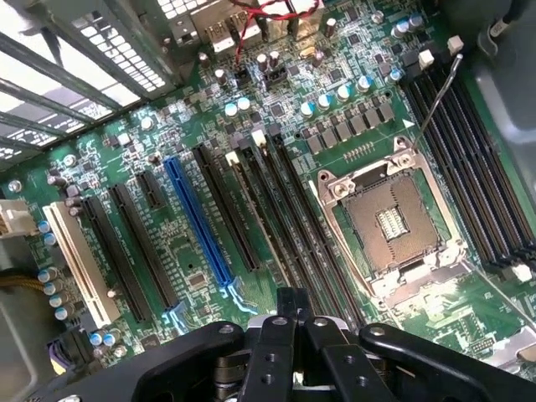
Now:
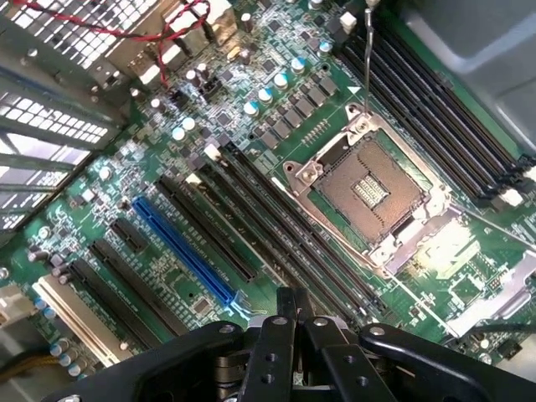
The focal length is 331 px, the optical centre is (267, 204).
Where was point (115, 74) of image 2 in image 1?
[193, 33]
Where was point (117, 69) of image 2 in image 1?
[195, 30]
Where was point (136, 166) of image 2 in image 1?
[179, 126]
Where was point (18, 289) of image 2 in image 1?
[26, 206]
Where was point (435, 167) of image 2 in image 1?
[459, 222]
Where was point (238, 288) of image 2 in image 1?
[237, 274]
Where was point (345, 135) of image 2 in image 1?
[386, 163]
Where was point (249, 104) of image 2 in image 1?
[306, 104]
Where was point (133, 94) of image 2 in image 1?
[201, 57]
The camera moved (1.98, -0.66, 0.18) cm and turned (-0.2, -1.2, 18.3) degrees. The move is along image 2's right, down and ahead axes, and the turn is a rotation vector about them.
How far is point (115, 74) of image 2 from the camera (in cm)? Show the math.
Same point in image 1: (193, 33)
Lens distortion: small
Without the rotation = (193, 33) rotated by (0.2, 1.2, -18.3) degrees = (150, 63)
Parallax in x = 150 − 115 = 35 px
Pixels from centre = 150 − 267 = -117 px
Depth = (focal length × move right − pixels from centre × move ahead) / parallax = (331 × 1.98 − (-117) × 0.18) / 35 = (655.38 − (-21.06)) / 35 = 676.44 / 35 = 19.3 cm
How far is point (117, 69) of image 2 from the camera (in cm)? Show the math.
Same point in image 1: (195, 30)
Lens distortion: small
Without the rotation = (195, 30) rotated by (0.2, 1.2, -18.3) degrees = (151, 60)
Parallax in x = 151 − 117 = 34 px
Pixels from centre = 151 − 267 = -116 px
Depth = (focal length × move right − pixels from centre × move ahead) / parallax = (331 × 1.98 − (-116) × 0.18) / 34 = (655.38 − (-20.88)) / 34 = 676.26 / 34 = 19.9 cm
